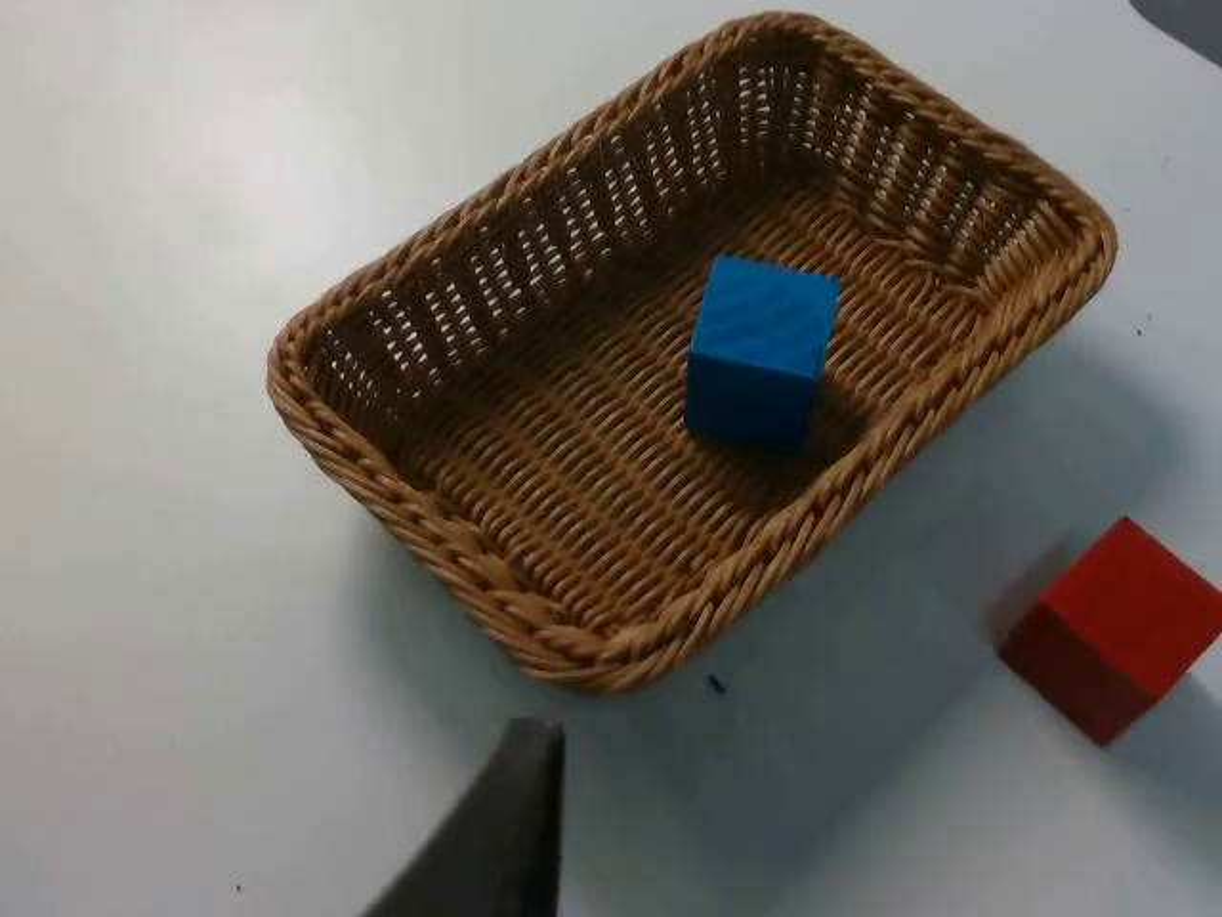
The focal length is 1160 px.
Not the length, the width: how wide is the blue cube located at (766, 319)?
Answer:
Approximately 4.9 centimetres.
